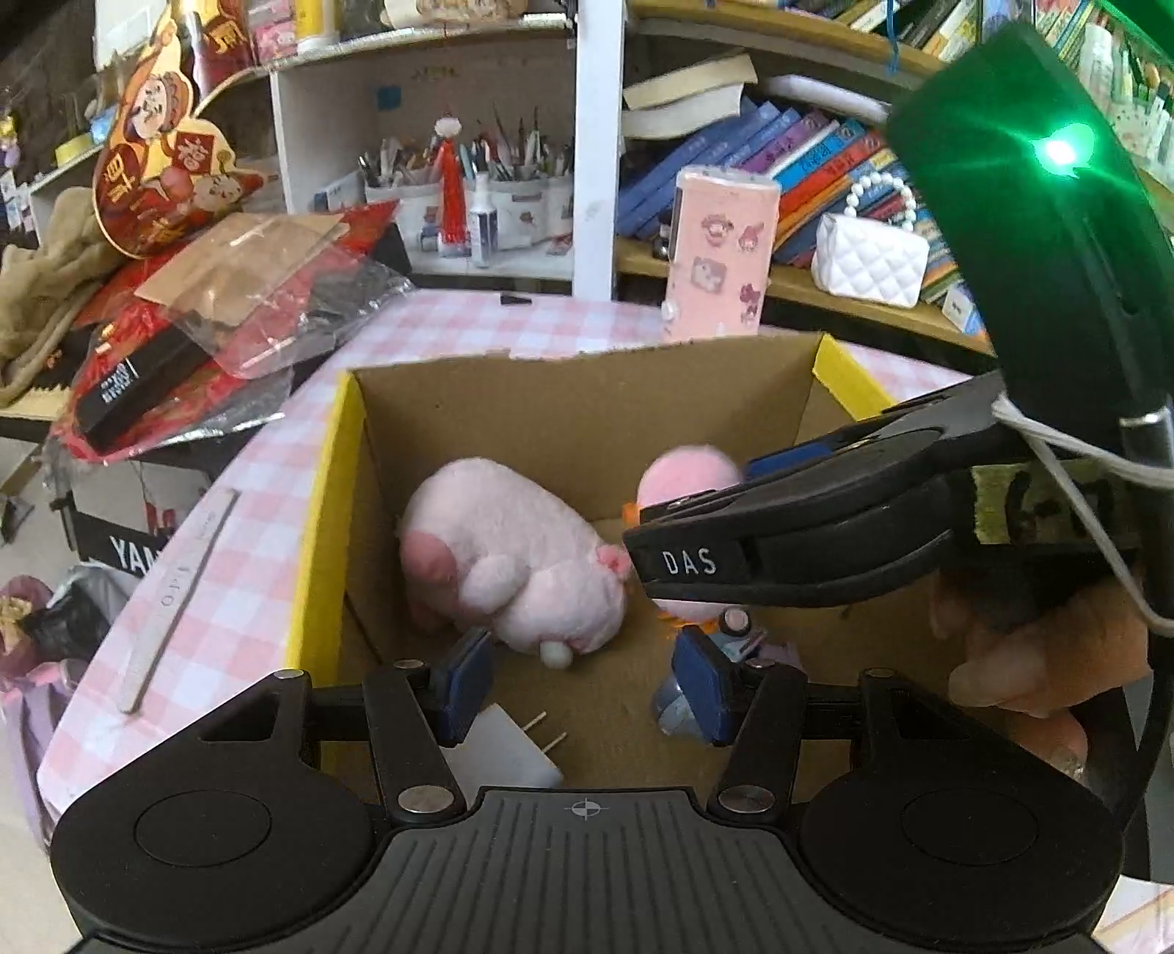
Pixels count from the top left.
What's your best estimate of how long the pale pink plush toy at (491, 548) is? Around 9.9 cm, longest side.
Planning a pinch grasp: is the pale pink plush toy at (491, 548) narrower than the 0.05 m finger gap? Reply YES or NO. NO.
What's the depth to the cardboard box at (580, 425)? About 26.3 cm from the camera.
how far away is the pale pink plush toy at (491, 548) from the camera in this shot It's about 21.5 cm away.
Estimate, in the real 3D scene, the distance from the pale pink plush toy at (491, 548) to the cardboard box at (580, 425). The distance is about 8.1 cm.
